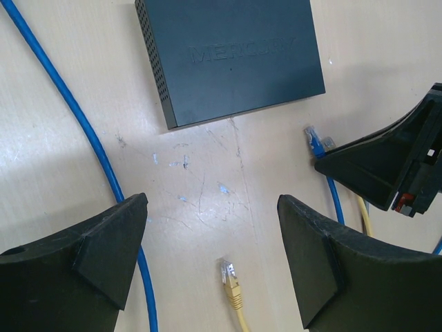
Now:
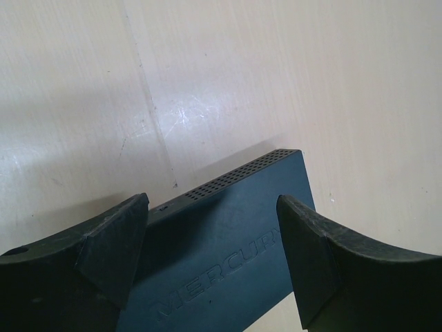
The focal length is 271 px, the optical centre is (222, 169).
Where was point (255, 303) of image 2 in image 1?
[266, 92]
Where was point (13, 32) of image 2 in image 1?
out of view
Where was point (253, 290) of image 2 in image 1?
[264, 79]
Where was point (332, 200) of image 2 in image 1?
[330, 62]
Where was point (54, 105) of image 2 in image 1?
out of view
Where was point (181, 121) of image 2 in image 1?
out of view
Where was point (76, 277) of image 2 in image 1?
on the gripper
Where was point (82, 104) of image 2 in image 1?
out of view
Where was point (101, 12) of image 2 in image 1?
out of view
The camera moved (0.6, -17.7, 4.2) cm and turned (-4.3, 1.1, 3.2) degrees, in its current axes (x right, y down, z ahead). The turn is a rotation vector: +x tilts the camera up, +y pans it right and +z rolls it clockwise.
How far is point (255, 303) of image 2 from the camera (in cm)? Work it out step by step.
In image 1: (266, 92)
Lens distortion: small
Corrected for the turn = (266, 92) rotated by (4.3, -1.1, -3.2) degrees = (257, 67)
Parallax in y = 67 - 303 = -236 px
Pixels from centre = 67 - 169 = -102 px
Depth = (focal length · move down - pixels from centre · move ahead) / parallax = (271 · (-17.7) - (-102) · 4.2) / (-236) = (-4796.7 - (-428.4)) / (-236) = -4368.3 / (-236) = 18.5 cm
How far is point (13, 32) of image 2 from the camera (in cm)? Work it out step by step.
In image 1: out of view, so can't triangulate
Estimated depth ≈ 13.1 cm
